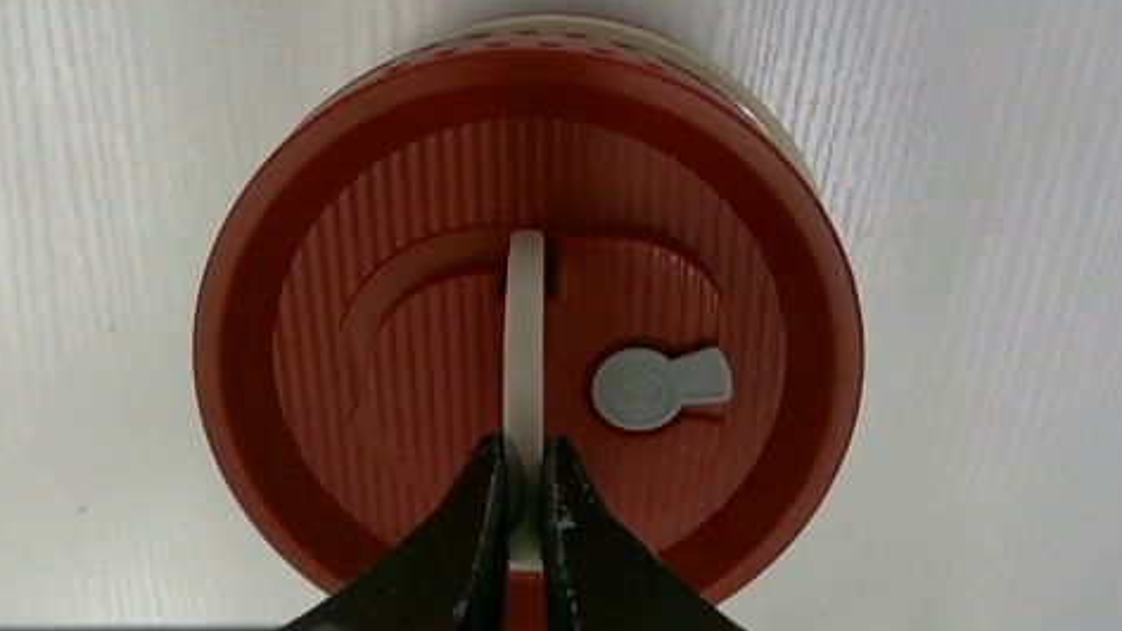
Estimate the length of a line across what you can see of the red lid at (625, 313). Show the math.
Physical size ~ 11.1 cm
Edge pixels: (201, 301), (860, 321)
Size in pixels = sqrt((860 - 201)**2 + (321 - 301)**2) = 659 px
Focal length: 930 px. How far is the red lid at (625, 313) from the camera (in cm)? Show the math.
Distance from the camera = focal length * physical size / size in pixels = 930 * 11.1 / 659 = 15.7 cm
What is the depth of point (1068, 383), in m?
0.240
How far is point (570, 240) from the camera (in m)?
0.152
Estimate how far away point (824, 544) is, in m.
0.263
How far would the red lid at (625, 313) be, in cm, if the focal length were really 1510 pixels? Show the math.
Distance from the camera = focal length * physical size / size in pixels = 1510 * 11.1 / 659 = 25.4 cm
